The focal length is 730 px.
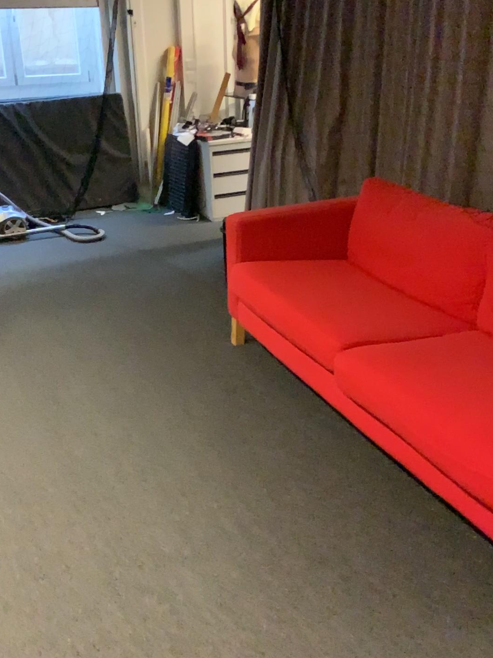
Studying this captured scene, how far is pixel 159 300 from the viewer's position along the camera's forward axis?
4.05 metres

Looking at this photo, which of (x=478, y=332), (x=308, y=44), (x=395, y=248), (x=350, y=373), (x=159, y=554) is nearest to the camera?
(x=159, y=554)

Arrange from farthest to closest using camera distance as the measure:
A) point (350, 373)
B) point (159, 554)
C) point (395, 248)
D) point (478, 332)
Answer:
point (395, 248)
point (478, 332)
point (350, 373)
point (159, 554)

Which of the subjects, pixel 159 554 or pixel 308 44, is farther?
pixel 308 44

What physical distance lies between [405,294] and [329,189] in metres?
1.40

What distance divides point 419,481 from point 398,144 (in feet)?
6.68

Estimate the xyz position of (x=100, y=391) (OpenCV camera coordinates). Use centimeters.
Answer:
(-62, 26, 312)

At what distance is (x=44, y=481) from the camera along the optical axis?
2533mm

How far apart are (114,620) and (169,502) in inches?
20.1

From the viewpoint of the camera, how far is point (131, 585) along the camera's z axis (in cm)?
208

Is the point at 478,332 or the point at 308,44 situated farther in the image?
the point at 308,44

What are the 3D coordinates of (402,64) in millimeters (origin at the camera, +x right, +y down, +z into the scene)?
(776, -1316, 3596)

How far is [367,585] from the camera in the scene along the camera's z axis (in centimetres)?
206

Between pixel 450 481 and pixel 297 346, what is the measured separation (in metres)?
0.91

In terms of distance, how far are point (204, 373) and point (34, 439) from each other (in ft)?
2.64

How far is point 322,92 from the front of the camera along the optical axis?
162 inches

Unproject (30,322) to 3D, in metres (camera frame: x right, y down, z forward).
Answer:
(-1.12, -0.04, 3.81)

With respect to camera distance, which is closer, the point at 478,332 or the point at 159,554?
the point at 159,554

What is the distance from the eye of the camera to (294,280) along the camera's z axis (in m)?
3.12

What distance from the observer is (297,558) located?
2.17m

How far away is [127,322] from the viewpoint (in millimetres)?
3796

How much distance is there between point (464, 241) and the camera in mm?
2808

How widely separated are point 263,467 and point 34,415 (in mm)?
981
